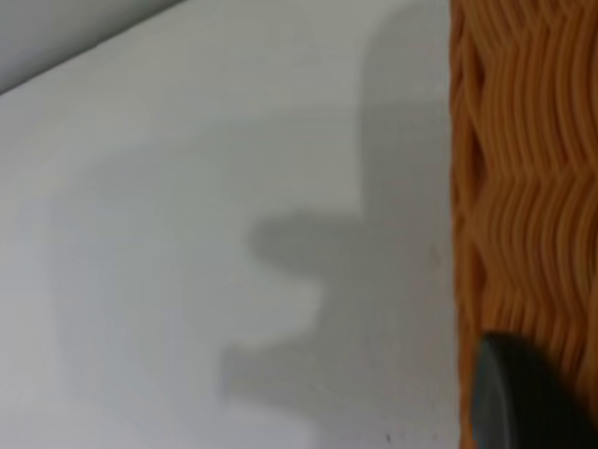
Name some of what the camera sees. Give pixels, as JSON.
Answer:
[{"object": "brown basket", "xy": [538, 187]}]

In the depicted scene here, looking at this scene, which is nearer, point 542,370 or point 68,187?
point 542,370

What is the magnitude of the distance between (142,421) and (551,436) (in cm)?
26.7

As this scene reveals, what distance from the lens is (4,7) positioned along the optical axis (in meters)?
0.328

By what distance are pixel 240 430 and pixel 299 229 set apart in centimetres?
10.6

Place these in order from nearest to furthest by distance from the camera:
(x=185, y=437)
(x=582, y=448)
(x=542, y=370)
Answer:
1. (x=582, y=448)
2. (x=542, y=370)
3. (x=185, y=437)

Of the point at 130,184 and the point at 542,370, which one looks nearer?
the point at 542,370

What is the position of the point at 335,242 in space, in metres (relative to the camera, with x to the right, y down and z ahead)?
(0.019, 0.009, 0.322)

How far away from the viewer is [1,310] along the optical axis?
332mm

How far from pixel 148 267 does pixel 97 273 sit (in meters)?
0.027

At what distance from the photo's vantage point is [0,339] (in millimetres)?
330

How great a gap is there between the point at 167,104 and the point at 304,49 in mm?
80

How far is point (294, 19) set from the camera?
34.3cm

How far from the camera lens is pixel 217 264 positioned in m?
0.326

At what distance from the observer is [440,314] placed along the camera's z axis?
1.023 feet

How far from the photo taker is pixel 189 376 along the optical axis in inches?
12.59

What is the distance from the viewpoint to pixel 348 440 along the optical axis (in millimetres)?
309

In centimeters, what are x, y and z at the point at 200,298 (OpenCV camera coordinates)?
(-5.1, 3.9, 32.4)
